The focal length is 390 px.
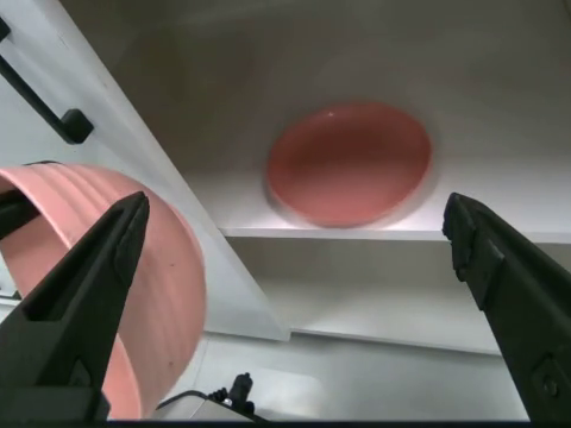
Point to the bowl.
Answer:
[148, 285]

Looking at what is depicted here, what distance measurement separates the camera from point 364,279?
0.639m

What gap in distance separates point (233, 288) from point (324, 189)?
0.198 m

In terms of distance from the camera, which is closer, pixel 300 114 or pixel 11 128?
pixel 11 128

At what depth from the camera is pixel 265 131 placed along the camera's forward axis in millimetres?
487

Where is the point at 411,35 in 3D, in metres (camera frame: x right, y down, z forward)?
(0.166, -0.238, 0.518)

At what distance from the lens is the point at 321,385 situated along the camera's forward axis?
0.682 meters

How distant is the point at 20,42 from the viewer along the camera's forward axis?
24.0 centimetres

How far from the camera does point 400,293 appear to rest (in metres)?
0.613

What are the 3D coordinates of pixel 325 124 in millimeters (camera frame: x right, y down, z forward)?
(44, -101, 439)

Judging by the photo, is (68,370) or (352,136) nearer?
(68,370)

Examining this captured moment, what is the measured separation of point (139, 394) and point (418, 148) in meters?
0.323

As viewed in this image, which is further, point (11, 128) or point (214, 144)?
point (214, 144)

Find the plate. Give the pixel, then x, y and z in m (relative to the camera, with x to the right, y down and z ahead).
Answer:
(349, 163), at (0.065, -0.052, 0.402)

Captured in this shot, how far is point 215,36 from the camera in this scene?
0.652 metres

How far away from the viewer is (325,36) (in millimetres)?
574

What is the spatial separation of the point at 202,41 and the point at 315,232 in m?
0.444

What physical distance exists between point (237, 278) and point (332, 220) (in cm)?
16.7

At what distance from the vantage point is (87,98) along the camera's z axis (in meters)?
0.273
